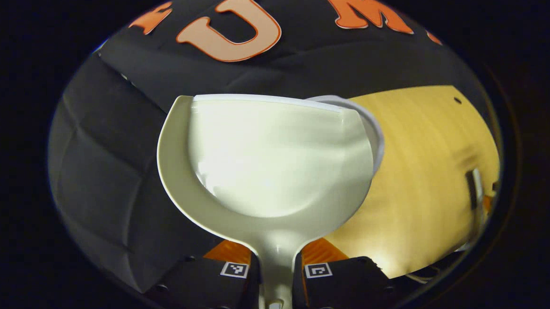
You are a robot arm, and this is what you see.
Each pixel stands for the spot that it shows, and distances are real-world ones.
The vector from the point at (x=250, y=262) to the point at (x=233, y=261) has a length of 1 cm.
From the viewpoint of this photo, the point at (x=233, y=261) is 7 cm away.
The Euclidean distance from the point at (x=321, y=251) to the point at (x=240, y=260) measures 6 cm.
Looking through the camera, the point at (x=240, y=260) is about 7 cm away.
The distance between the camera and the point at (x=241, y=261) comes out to 7 cm.
